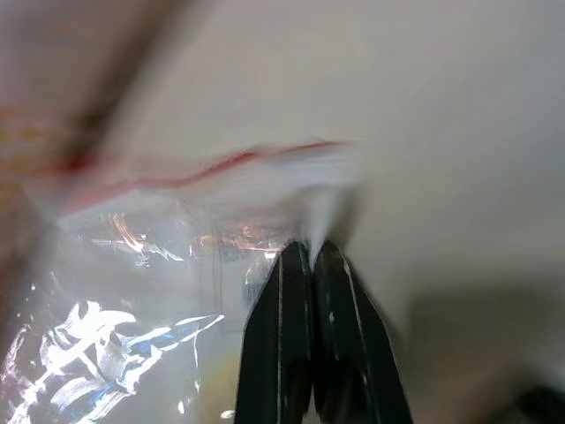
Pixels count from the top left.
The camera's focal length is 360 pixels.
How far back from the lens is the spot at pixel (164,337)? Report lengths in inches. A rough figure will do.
Around 5 inches.

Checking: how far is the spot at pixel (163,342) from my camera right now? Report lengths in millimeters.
About 122 millimeters from the camera.

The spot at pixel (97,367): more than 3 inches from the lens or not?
Yes

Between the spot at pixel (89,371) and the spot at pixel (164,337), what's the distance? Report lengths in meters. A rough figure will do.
~0.04 meters

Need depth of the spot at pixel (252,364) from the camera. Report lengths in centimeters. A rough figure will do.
Estimated at 6 centimeters.

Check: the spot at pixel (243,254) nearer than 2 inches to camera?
No

